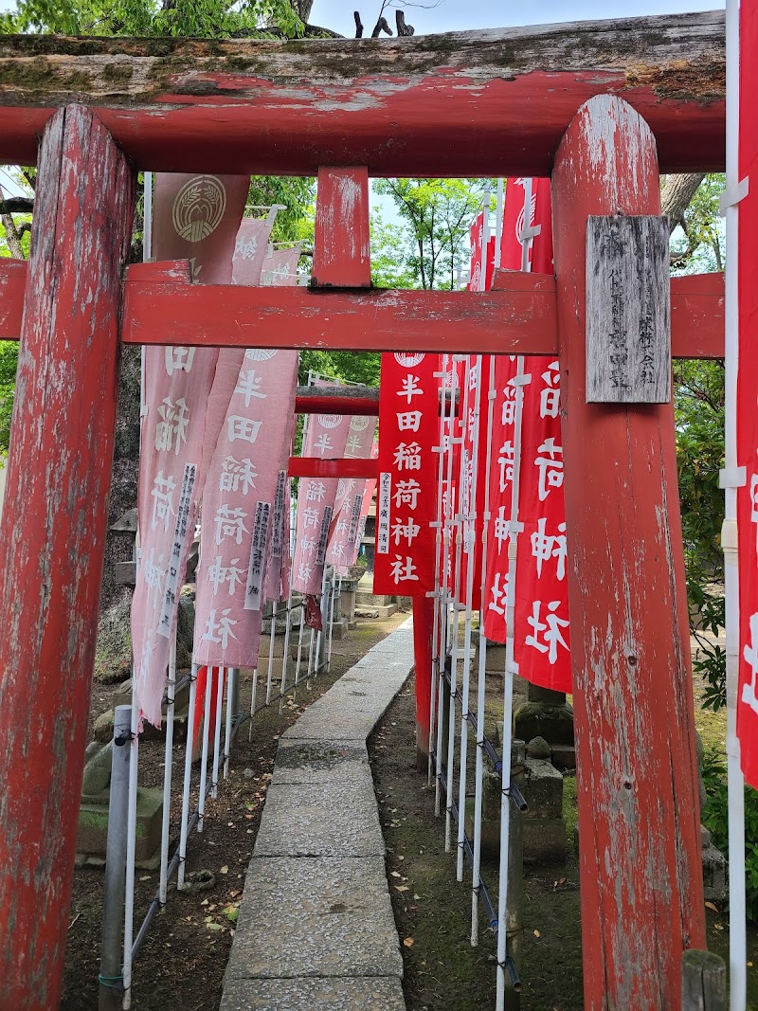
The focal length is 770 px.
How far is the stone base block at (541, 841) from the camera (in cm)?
501.6
